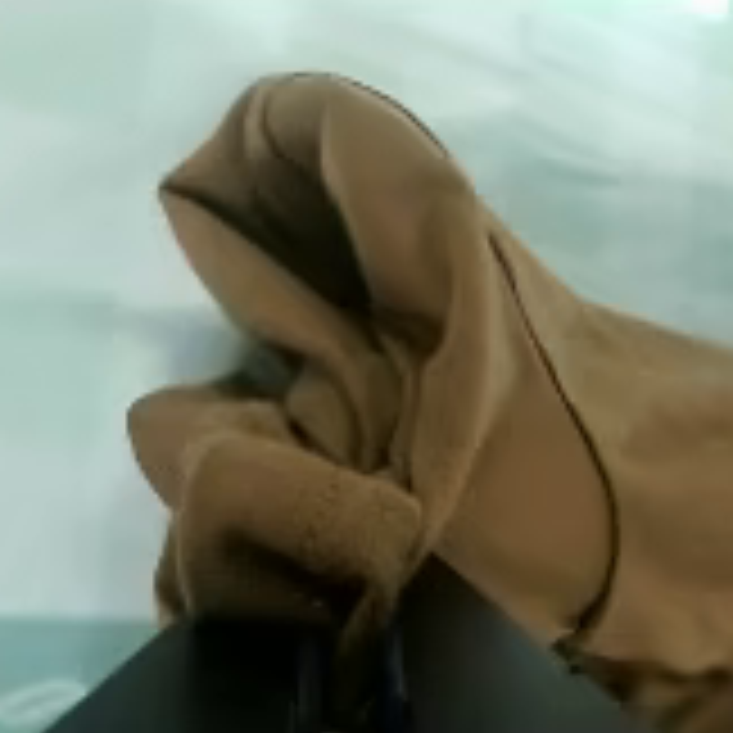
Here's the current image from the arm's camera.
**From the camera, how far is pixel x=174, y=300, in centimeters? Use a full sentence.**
Pixel x=174, y=300 appears at a camera distance of 28.3 centimetres.

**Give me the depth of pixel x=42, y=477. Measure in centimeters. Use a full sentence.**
From the lens, pixel x=42, y=477 is about 26.0 centimetres away.

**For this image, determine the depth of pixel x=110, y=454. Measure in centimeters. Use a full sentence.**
The range from the camera to pixel x=110, y=454 is 26.9 centimetres.

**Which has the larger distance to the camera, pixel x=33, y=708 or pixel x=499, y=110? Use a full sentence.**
Of pixel x=33, y=708 and pixel x=499, y=110, the camera is farther from pixel x=499, y=110.

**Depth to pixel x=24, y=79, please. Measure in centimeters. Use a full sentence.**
Pixel x=24, y=79 has a depth from the camera of 26.9 centimetres.

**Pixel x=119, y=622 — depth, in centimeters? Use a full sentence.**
The photo places pixel x=119, y=622 at a depth of 26.6 centimetres.

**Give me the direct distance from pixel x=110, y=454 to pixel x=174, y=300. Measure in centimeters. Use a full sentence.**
A straight line from pixel x=110, y=454 to pixel x=174, y=300 would be 4.3 centimetres long.

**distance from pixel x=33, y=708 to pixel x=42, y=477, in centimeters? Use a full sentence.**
Going straight from pixel x=33, y=708 to pixel x=42, y=477 covers 5.4 centimetres.

